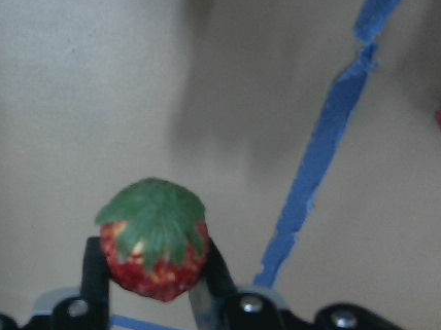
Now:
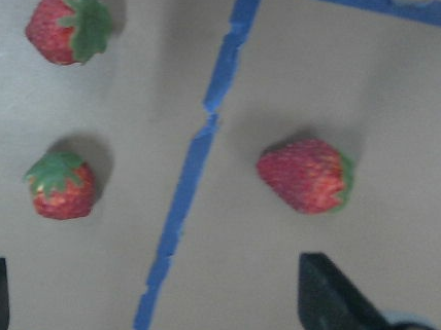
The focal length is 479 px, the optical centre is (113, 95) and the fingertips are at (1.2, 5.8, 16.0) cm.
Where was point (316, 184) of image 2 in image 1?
out of view
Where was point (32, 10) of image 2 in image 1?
out of view
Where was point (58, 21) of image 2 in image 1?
out of view
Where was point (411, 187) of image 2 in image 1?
out of view
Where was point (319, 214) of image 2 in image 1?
out of view
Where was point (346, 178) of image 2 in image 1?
out of view
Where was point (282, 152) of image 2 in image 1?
out of view
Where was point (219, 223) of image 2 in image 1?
[369, 192]
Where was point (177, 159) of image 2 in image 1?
[310, 111]
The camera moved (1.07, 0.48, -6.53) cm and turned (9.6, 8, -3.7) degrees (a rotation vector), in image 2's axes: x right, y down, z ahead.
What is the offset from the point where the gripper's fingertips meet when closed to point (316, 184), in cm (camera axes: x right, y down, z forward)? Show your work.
Same point in image 1: out of view, so can't triangulate
Depth ≈ 19.4 cm
Right of the camera = (x - centre x) * depth / focal length = (316 - 113) * 19.4 / 479 = 8.2 cm
Down from the camera = (y - centre y) * depth / focal length = (184 - 95) * 19.4 / 479 = 3.6 cm
From the fingertips = (right, down, depth) - fingertips = (8.2, 3.6, 19.4) - (1.2, 5.8, 16.0) = (7.0, -2.2, 3.4) cm
Between the fingers? no
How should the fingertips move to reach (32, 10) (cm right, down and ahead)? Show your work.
Same point in image 1: out of view, so can't triangulate
Depth ≈ 20.9 cm
Right of the camera = (x - centre x) * depth / focal length = (32 - 113) * 20.9 / 479 = -3.5 cm
Down from the camera = (y - centre y) * depth / focal length = (10 - 95) * 20.9 / 479 = -3.7 cm
From the fingertips = (right, down, depth) - fingertips = (-3.5, -3.7, 20.9) - (1.2, 5.8, 16.0) = (-4.7, -9.5, 4.9) cm
Between the fingers? no
